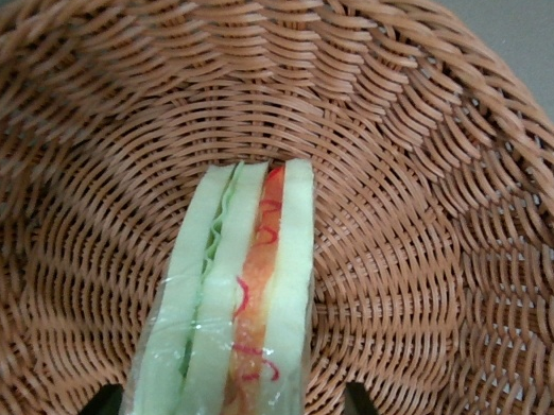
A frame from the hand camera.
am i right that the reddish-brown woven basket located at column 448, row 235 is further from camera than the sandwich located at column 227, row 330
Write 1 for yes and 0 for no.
1

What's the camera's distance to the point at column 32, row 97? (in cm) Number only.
16.8

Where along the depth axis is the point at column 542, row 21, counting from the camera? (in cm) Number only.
19.3

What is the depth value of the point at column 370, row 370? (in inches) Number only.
7.7

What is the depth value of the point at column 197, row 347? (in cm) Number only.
12.4

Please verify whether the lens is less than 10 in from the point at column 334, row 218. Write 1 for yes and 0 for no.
1

